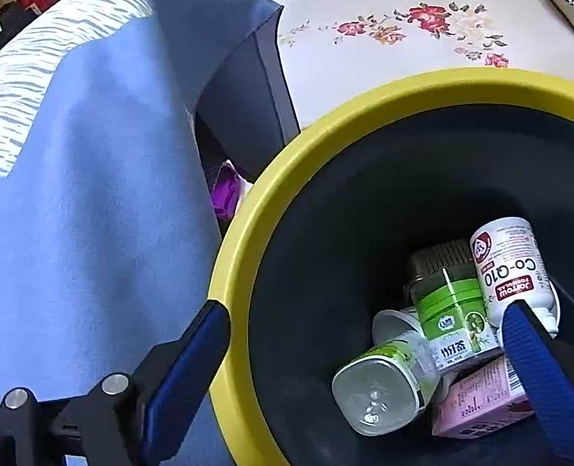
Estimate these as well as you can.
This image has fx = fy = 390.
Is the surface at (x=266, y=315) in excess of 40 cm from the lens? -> No.
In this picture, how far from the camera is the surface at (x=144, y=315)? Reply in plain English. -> Estimated at 14.9 cm.
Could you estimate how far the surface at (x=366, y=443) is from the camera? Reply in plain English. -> It's about 21.7 cm away.
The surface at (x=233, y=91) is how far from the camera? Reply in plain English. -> Roughly 39.4 cm.
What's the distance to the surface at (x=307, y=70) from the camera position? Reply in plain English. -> I'd say 90.5 cm.
